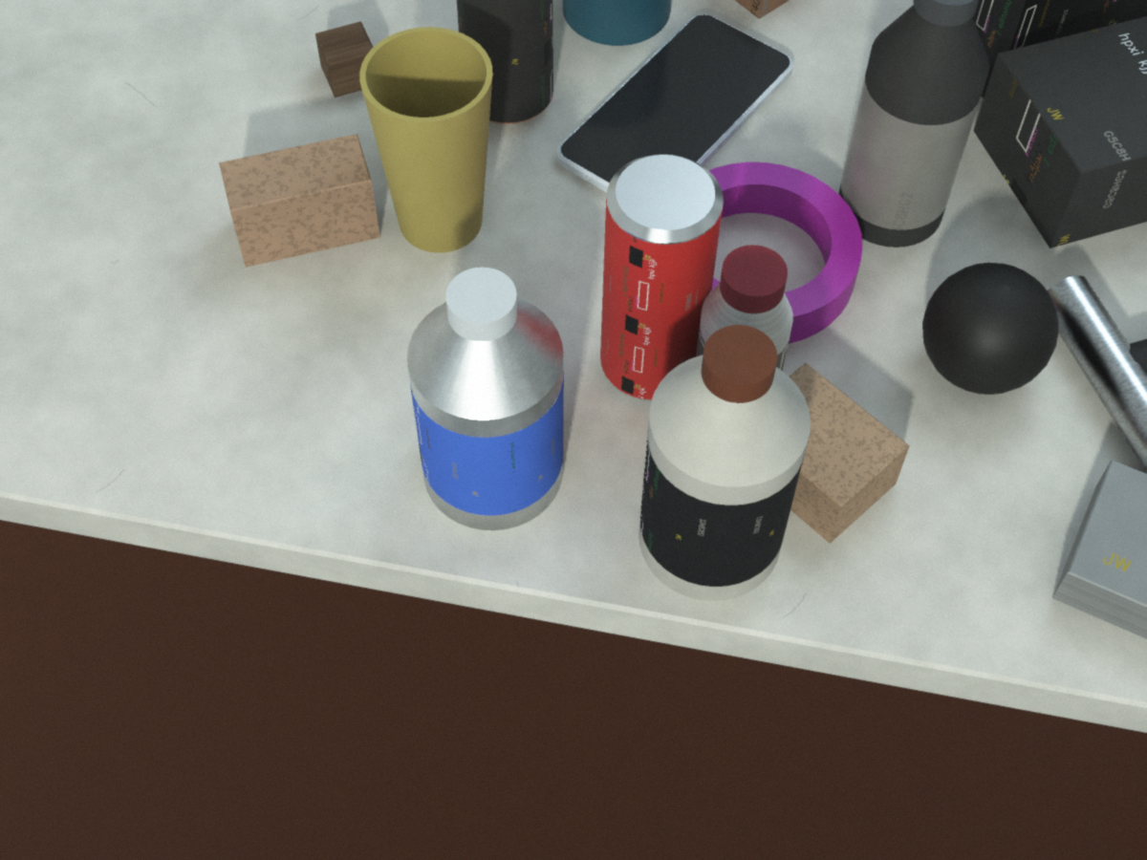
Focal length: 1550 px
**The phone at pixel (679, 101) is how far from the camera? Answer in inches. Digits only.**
35.5

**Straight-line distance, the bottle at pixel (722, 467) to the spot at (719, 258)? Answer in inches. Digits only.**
9.2

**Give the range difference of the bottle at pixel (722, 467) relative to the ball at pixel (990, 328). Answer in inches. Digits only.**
-4.2

